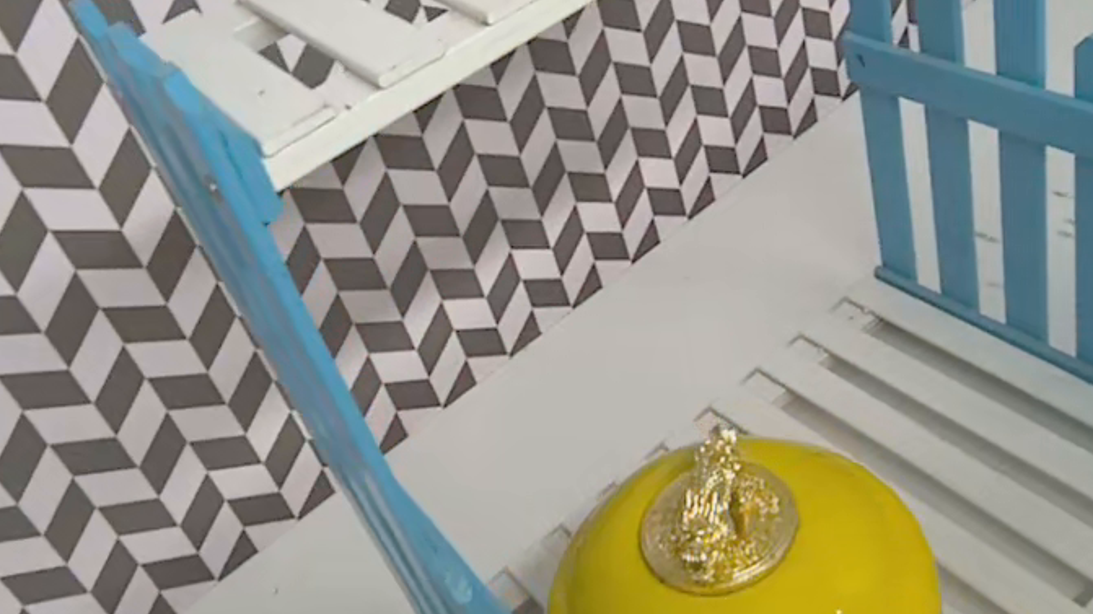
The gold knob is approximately 1.9 inches in width.
